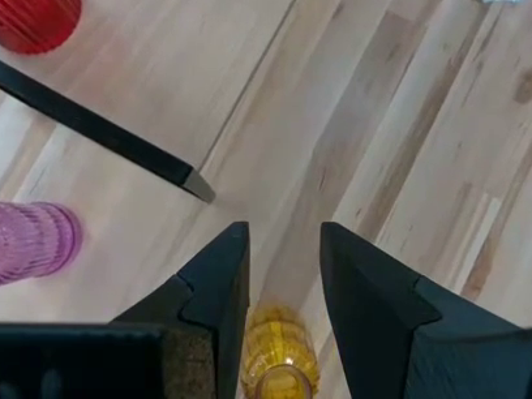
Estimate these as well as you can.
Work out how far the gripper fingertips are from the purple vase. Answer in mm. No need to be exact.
254
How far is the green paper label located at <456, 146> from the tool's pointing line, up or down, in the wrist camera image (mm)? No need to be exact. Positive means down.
not in frame
